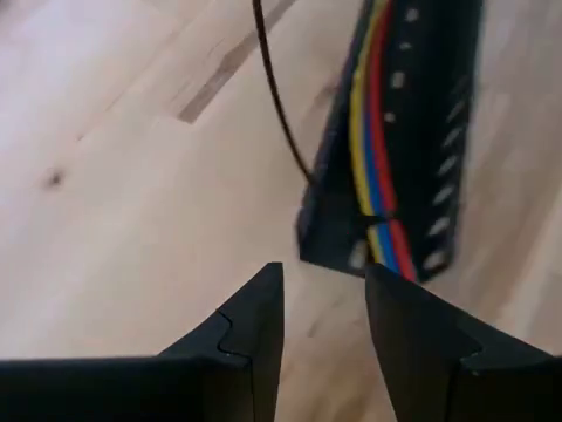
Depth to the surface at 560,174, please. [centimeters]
around 18 cm
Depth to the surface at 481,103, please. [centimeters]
around 20 cm
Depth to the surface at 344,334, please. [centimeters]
around 16 cm
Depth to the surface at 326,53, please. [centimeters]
around 22 cm
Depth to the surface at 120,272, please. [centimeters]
around 17 cm
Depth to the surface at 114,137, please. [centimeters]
around 20 cm
